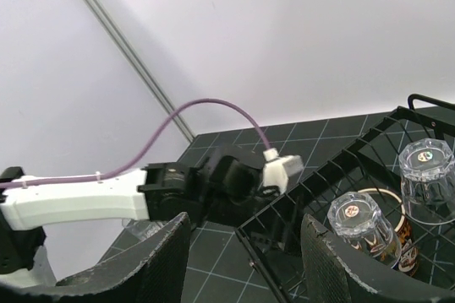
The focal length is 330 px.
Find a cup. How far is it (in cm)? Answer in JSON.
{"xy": [434, 192], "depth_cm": 31.9}
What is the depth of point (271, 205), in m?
0.51
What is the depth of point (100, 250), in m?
1.01
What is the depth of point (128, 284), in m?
0.08
